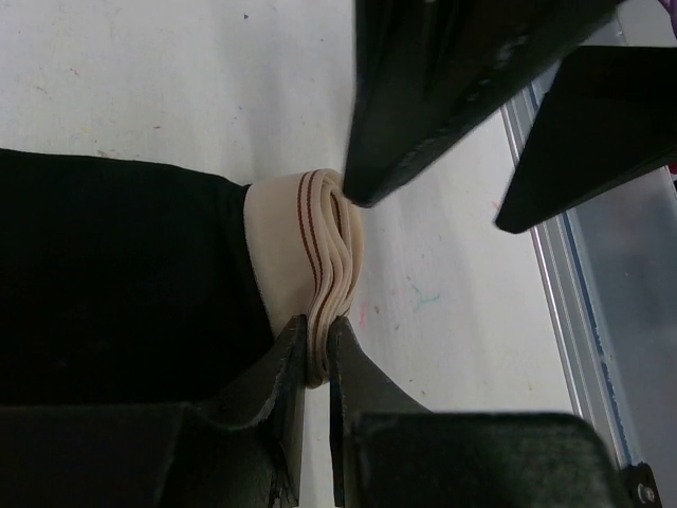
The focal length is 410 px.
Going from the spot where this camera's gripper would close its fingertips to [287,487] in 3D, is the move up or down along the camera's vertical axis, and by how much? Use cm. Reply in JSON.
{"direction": "down", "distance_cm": 2.7}

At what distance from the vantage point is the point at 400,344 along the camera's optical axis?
0.692ft

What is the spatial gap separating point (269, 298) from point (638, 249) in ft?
1.72

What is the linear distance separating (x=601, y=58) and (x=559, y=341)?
227mm

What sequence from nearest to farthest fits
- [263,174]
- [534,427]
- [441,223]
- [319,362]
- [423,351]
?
[534,427] < [319,362] < [263,174] < [423,351] < [441,223]

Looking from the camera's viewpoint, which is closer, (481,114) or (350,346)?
(481,114)

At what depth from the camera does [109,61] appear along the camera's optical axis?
0.503ft

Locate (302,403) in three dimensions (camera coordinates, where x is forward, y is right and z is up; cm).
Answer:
(13.3, -1.4, -4.7)

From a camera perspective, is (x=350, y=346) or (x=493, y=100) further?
(x=350, y=346)

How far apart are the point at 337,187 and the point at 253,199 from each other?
0.104ft

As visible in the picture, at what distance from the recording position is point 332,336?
131 mm

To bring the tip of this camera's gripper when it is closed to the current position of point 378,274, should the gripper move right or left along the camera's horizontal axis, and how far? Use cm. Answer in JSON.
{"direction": "right", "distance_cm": 2.5}

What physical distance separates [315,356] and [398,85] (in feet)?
0.28

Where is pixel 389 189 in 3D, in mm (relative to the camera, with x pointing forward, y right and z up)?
(112, 12, 18)

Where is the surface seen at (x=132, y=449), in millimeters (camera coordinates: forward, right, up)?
(32, -17, -15)

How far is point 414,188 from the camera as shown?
9.98 inches

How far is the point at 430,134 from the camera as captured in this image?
0.308ft

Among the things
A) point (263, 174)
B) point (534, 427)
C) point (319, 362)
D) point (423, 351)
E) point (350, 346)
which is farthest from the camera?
point (423, 351)

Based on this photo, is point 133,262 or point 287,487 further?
point 133,262

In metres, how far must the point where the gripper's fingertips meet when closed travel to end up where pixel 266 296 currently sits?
0.02

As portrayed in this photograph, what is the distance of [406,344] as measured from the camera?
8.41 inches

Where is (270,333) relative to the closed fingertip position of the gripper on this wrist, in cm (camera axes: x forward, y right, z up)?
(0.4, -2.0, -0.4)

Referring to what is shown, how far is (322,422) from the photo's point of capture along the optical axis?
0.17 metres

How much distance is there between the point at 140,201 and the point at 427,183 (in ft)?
0.59

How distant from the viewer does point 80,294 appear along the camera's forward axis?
0.12m

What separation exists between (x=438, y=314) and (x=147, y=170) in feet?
0.55

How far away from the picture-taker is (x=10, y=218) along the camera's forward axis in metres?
0.12
